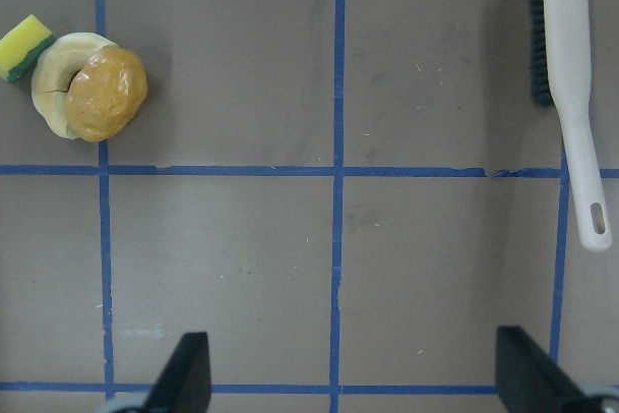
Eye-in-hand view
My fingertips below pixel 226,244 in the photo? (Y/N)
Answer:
Y.
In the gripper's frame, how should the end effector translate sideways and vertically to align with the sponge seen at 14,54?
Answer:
Left 29.2 cm, up 13.6 cm.
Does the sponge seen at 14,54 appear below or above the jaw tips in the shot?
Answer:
Above.
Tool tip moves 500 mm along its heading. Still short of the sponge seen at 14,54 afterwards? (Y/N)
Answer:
N.
